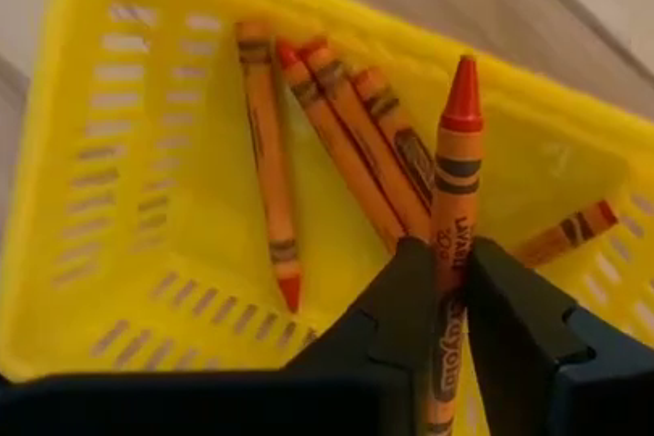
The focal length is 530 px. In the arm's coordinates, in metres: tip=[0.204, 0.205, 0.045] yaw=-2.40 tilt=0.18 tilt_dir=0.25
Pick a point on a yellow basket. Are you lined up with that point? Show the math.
Yellow basket: pixel (139, 289)
Going straight down, the gripper lands at: (469, 185)
Error right in the picture ≈ -0.098 m
Error up in the picture ≈ -0.030 m
Picture right, in the arm's axes = (cos(yaw), sin(yaw)) = (cos(-2.40), sin(-2.40)) = (-0.737, -0.675)
Picture up, in the arm's axes = (-sin(yaw), cos(yaw)) = (0.675, -0.737)
Move = error right * picture right + error up * picture up = -0.098 * (-0.737, -0.675) + (-0.030) * (0.675, -0.737) = (0.052, 0.088) m
Target = tip + move = (0.204, 0.205) + (0.052, 0.088) = (0.256, 0.293) m
Distance to move = sqrt(0.052^2 + 0.088^2) = 0.102 m
Lined up (within 0.02 m)? 0.102 >= 0.02, so no
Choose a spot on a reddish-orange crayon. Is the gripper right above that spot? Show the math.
Reddish-orange crayon: pixel (591, 220)
Going straight down, the gripper lands at: (469, 185)
Error right in the picture ≈ 0.034 m
Error up in the picture ≈ -0.006 m
Picture right, in the arm's axes = (cos(yaw), sin(yaw)) = (cos(-2.40), sin(-2.40)) = (-0.737, -0.675)
Picture up, in the arm's axes = (-sin(yaw), cos(yaw)) = (0.675, -0.737)
Move = error right * picture right + error up * picture up = 0.034 * (-0.737, -0.675) + (-0.006) * (0.675, -0.737) = (-0.029, -0.019) m
Target = tip + move = (0.204, 0.205) + (-0.029, -0.019) = (0.175, 0.186) m
Distance to move = sqrt((-0.029)^2 + (-0.019)^2) = 0.035 m
Lined up (within 0.02 m)? 0.035 >= 0.02, so no
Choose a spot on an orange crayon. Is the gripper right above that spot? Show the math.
Orange crayon: pixel (251, 33)
Going straight down, the gripper lands at: (469, 185)
Error right in the picture ≈ -0.062 m
Error up in the picture ≈ 0.045 m
Picture right, in the arm's axes = (cos(yaw), sin(yaw)) = (cos(-2.40), sin(-2.40)) = (-0.737, -0.675)
Picture up, in the arm's axes = (-sin(yaw), cos(yaw)) = (0.675, -0.737)
Move = error right * picture right + error up * picture up = -0.062 * (-0.737, -0.675) + 0.045 * (0.675, -0.737) = (0.076, 0.009) m
Target = tip + move = (0.204, 0.205) + (0.076, 0.009) = (0.280, 0.214) m
Distance to move = sqrt(0.076^2 + 0.009^2) = 0.077 m
Lined up (within 0.02 m)? 0.077 >= 0.02, so no
